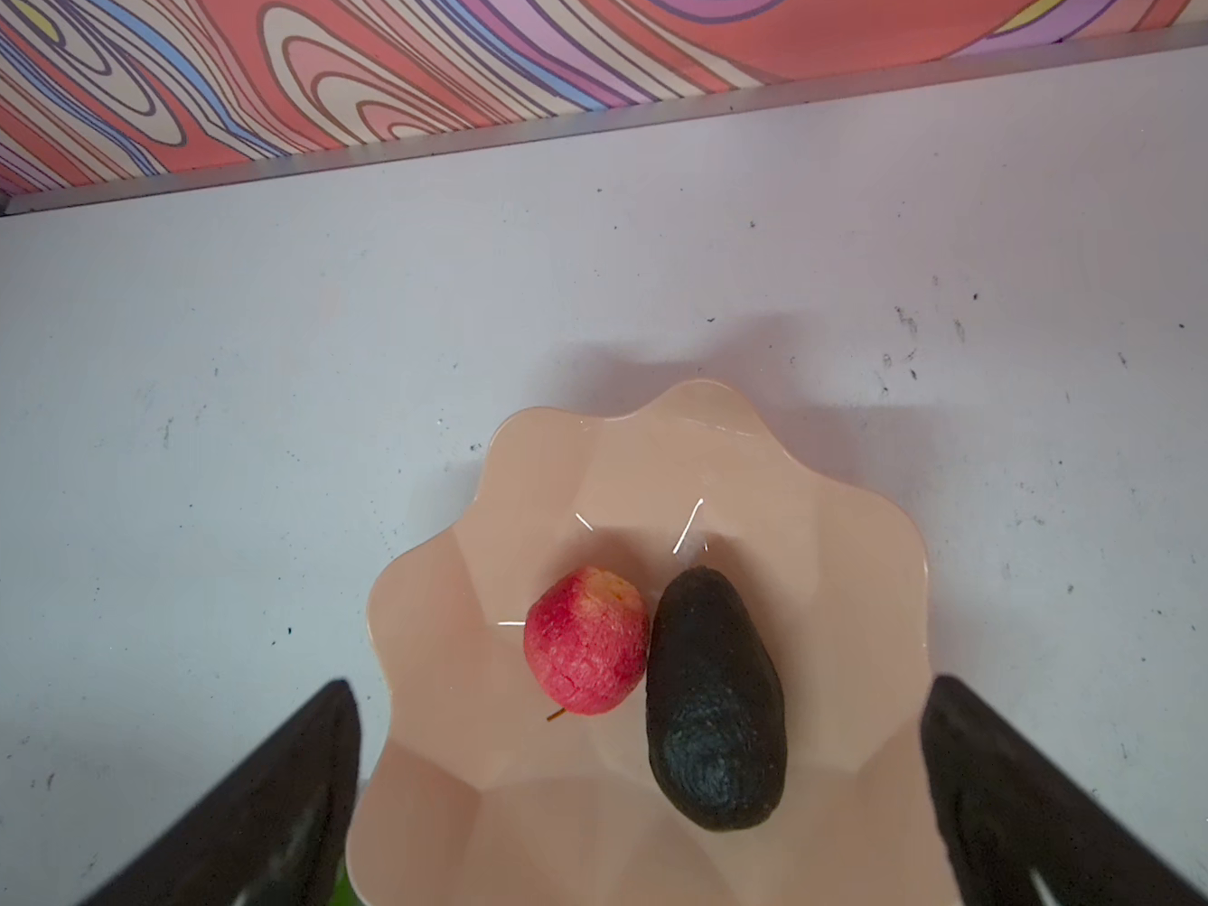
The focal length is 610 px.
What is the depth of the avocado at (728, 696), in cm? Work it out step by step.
Physical size ≈ 5.5 cm
Opposite edges: (646, 703), (782, 693)
Apparent size = √((782 − 646)² + (703 − 693)²) = 136 px
Distance = focal length × physical size ÷ apparent size = 610 × 5.5 ÷ 136 = 24.7 cm
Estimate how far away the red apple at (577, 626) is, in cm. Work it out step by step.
Physical size ≈ 5.4 cm
Opposite edges: (544, 593), (635, 685)
Apparent size = √((635 − 544)² + (685 − 593)²) = 129 px
Distance = focal length × physical size ÷ apparent size = 610 × 5.4 ÷ 129 = 25.5 cm
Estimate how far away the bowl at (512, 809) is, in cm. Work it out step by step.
Physical size ≈ 23.5 cm
Opposite edges: (373, 644), (925, 644)
Apparent size = 925 − 373 = 552 px
Distance = focal length × physical size ÷ apparent size = 610 × 23.5 ÷ 552 = 26.0 cm
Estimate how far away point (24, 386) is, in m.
0.490
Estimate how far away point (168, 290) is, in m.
0.490
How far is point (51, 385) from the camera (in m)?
0.483
